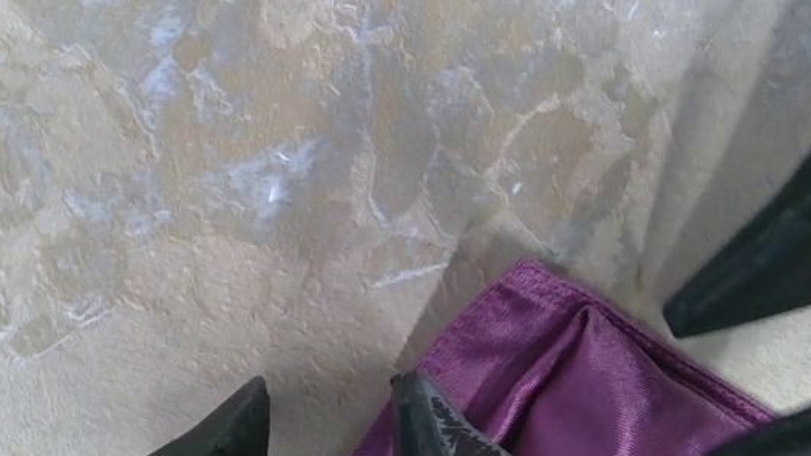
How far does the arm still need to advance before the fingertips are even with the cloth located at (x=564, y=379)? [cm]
0.7

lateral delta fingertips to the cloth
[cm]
right by 5.3

